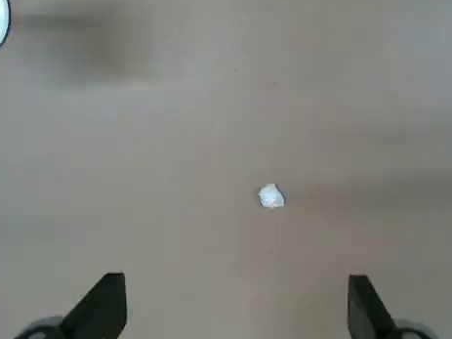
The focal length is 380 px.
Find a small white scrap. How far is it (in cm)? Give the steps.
Position in the image: (271, 198)
Edges: (268, 184), (274, 207)
Span in pixels = √((274 − 268)² + (207 − 184)²) = 24 px
True span ≈ 3.4 cm
Depth = focal length × true span / span in pixels = 380 × 3.4 / 24 = 53.8 cm
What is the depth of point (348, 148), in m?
0.525
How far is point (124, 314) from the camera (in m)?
0.142
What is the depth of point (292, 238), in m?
0.549
